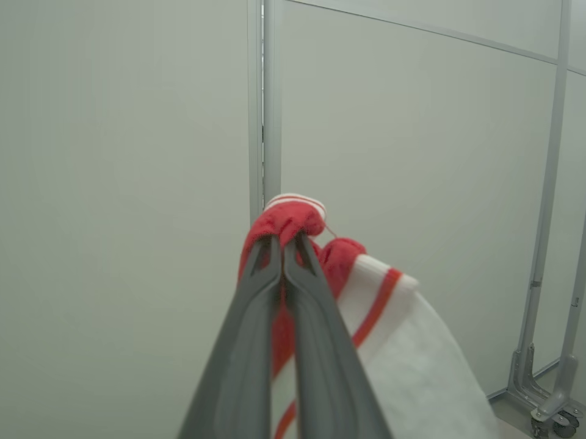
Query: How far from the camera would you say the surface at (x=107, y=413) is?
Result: Around 47.9 cm.
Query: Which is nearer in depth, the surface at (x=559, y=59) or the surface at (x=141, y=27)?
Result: The nearer one is the surface at (x=141, y=27).
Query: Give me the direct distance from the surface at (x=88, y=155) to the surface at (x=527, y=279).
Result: About 112.2 cm, straight-line.
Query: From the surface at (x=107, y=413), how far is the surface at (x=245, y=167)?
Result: They're about 46.2 cm apart.
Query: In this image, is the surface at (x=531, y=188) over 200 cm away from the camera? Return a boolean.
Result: false
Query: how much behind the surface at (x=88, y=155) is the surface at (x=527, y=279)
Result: The gap is 49.4 cm.
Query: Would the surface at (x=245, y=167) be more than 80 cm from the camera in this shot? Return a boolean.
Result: false
